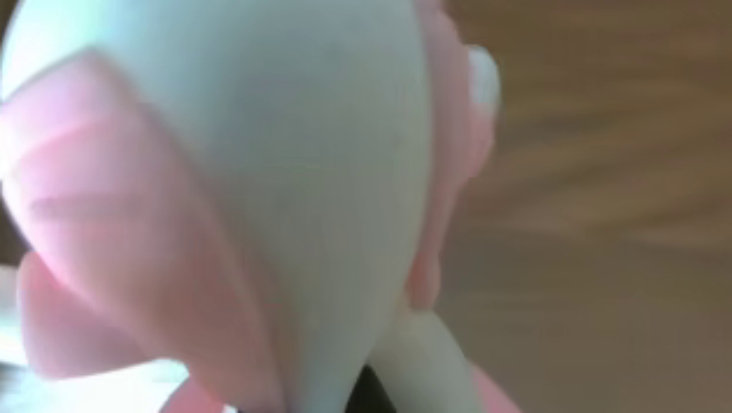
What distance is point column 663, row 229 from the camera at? Around 11.8 inches.
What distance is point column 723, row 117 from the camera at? Around 11.4 inches.
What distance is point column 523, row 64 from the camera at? Around 11.2 inches.
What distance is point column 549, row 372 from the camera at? Around 12.3 inches.
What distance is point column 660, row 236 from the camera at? Around 11.8 inches.
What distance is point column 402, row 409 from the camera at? Around 3.5 inches.
